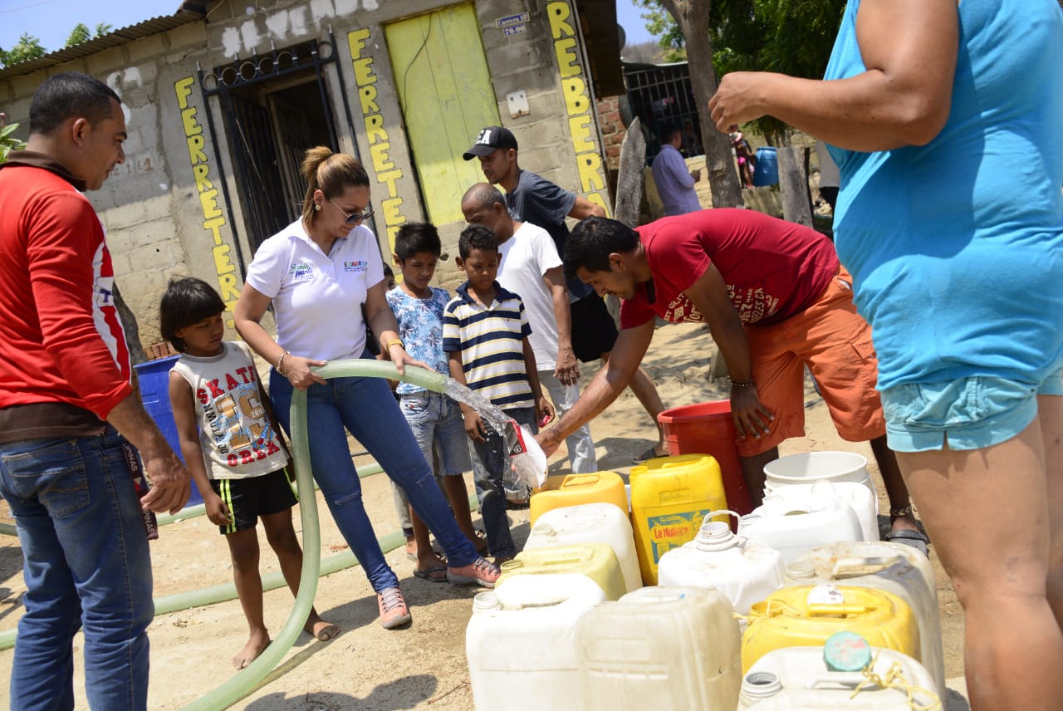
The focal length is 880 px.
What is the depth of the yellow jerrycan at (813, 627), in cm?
194.1
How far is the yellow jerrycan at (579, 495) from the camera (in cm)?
332.2
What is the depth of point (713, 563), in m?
2.52
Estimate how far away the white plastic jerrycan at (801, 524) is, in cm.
274.2
